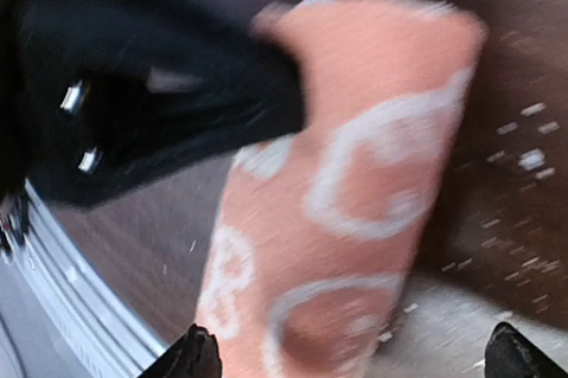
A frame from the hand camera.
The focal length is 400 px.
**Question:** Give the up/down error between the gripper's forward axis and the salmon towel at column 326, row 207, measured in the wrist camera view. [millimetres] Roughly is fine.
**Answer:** Up: 29 millimeters

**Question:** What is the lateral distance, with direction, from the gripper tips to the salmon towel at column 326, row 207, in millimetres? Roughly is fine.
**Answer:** Left: 6 millimeters

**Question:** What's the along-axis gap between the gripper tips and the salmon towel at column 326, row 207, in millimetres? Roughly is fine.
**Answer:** 24 millimeters

